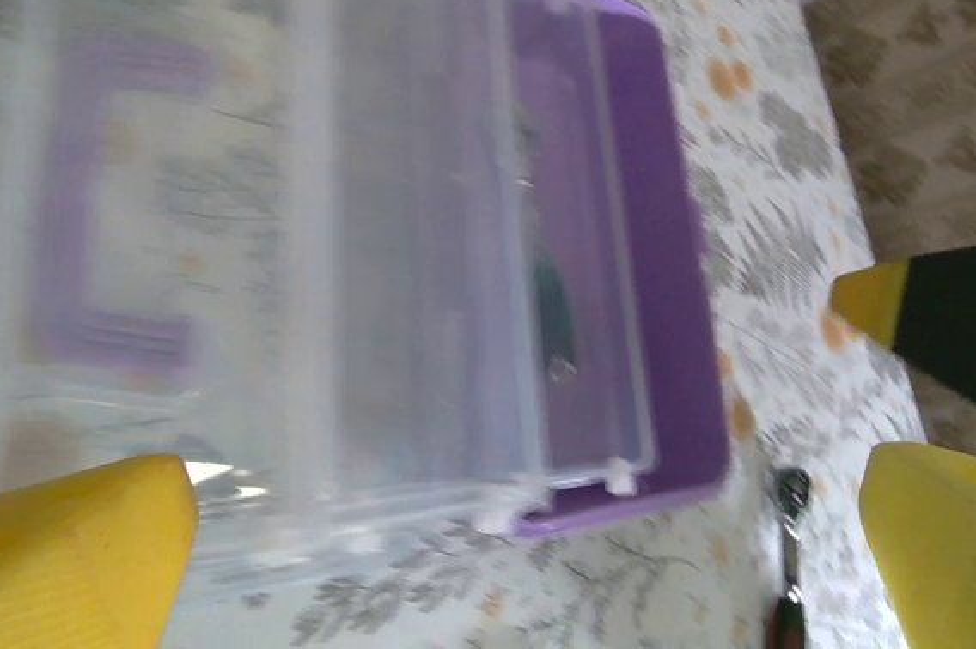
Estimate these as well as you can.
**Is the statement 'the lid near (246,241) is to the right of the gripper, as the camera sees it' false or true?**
false

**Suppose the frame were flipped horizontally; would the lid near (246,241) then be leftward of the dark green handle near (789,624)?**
no

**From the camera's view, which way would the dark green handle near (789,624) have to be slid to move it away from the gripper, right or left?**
right

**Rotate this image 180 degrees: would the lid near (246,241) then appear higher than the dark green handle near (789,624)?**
no

